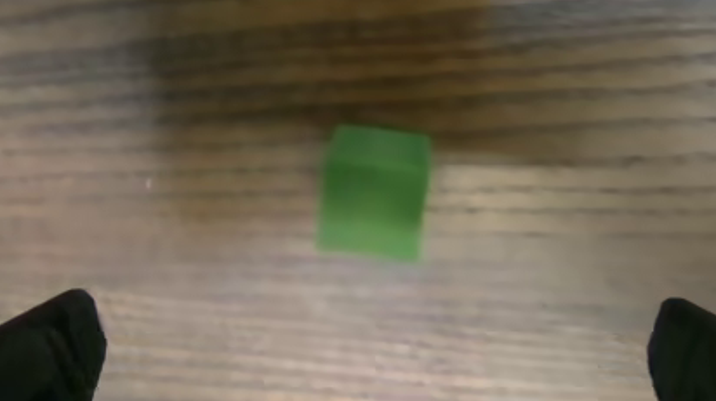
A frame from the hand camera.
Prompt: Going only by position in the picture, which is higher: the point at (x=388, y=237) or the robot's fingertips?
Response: The point at (x=388, y=237)

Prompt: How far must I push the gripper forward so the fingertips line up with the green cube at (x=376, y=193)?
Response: About 45 millimetres

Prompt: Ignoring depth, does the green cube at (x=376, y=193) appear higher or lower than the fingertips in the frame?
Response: Higher

